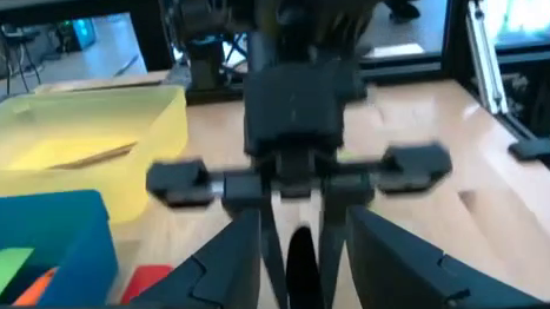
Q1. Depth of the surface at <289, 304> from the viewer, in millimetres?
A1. 205 mm

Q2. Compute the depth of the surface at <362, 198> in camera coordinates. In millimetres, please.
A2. 219 mm

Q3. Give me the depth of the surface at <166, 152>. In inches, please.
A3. 16.4 in

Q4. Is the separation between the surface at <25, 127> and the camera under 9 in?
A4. no

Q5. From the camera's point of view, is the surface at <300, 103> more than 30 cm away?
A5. no

